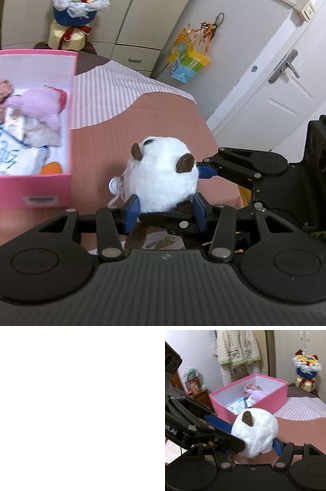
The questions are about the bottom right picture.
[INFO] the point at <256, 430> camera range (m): 0.111
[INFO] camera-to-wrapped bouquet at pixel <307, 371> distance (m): 0.569
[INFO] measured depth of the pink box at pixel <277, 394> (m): 0.337
